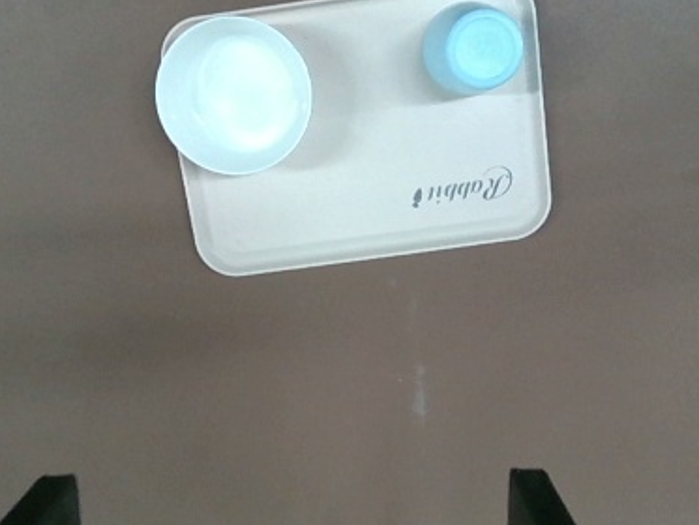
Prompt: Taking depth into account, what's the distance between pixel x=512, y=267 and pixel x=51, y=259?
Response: 40.7 cm

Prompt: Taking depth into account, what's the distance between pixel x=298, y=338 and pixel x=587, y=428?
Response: 28.0 cm

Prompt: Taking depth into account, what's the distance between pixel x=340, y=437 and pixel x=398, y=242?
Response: 19.5 cm

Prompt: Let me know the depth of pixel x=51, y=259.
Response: 64.0 cm

